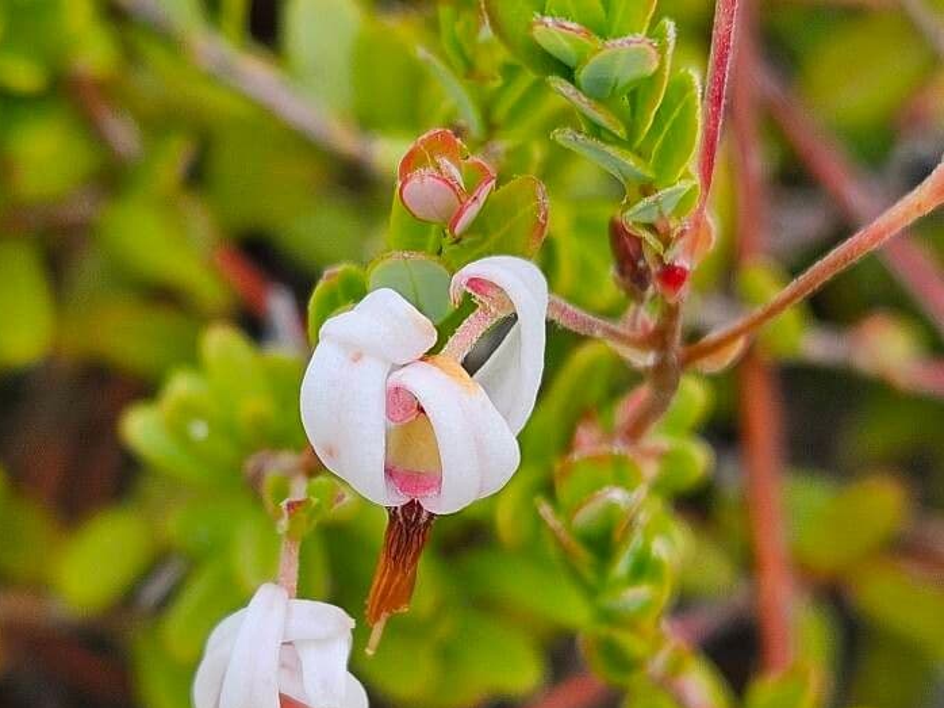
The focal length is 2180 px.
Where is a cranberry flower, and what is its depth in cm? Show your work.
Position in the image: (423, 408)
Endpoints: (367, 649), (491, 256)
Apparent span = sqrt((491 - 367)^2 + (649 - 256)^2) = 412 px
Physical span ≈ 1.1 cm
Depth = focal length * physical span / apparent span = 2180 * 1.1 / 412 = 5.8 cm
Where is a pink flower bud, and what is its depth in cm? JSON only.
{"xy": [444, 182], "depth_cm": 6.5}
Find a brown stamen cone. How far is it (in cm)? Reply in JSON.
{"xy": [396, 565], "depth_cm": 6.6}
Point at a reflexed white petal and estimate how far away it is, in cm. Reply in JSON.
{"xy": [360, 387], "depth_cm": 6.0}
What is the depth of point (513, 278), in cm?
6.1
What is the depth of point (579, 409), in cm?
8.5
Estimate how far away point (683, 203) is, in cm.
6.7
